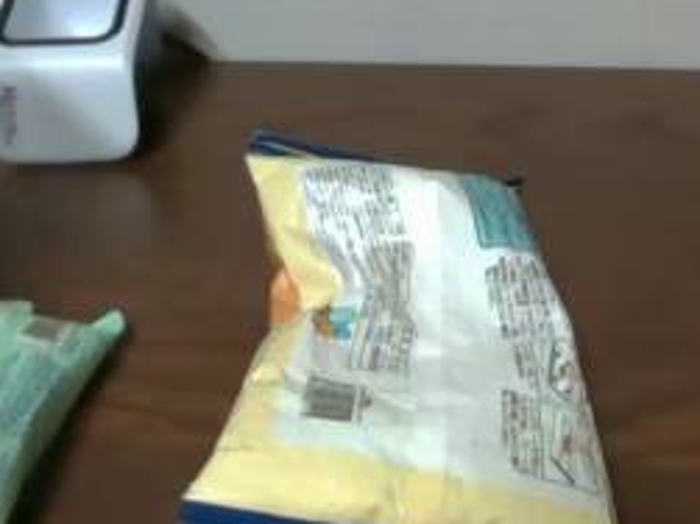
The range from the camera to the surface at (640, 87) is 0.554 m.
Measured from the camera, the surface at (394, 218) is 0.354 m away.
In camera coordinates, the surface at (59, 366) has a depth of 0.337 m.
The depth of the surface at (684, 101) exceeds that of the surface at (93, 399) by 0.181 m.
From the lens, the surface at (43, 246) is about 0.443 m away.
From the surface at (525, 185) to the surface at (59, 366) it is 0.246 m.
